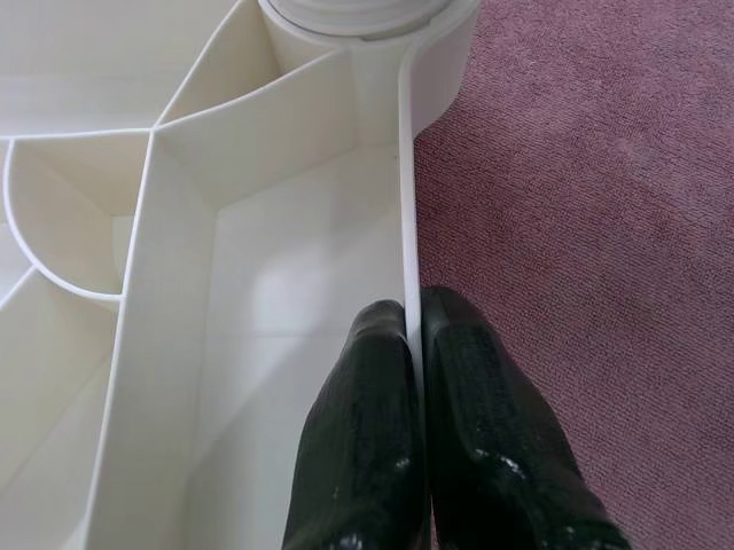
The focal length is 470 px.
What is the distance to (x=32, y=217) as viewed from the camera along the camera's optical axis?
145 mm

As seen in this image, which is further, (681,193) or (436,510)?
(681,193)

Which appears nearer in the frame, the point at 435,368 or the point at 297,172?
the point at 435,368

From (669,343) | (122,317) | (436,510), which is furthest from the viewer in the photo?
(669,343)

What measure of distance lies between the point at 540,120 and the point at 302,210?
0.106 m

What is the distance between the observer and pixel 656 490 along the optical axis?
5.59 inches

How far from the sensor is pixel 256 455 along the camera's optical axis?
127mm

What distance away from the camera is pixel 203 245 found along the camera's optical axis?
0.503ft

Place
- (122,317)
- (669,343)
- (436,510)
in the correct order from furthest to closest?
1. (669,343)
2. (122,317)
3. (436,510)

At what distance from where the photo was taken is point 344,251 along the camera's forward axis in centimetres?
15.0

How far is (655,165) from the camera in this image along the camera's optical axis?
180 millimetres

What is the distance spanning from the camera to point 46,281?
141mm

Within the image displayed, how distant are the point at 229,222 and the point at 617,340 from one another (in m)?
0.138

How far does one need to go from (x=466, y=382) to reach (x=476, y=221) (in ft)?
0.391

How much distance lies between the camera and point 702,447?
14.6 centimetres

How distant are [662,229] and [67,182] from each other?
0.212 metres

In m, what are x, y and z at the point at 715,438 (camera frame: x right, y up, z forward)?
(0.107, -0.052, 0.146)

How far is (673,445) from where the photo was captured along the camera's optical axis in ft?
0.479

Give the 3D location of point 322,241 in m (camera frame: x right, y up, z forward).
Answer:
(-0.016, 0.010, 0.153)

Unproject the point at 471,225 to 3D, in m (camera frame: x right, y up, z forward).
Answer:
(0.037, 0.018, 0.174)

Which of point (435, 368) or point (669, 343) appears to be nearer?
point (435, 368)

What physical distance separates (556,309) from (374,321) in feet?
0.342

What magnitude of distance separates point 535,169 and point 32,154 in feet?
0.578
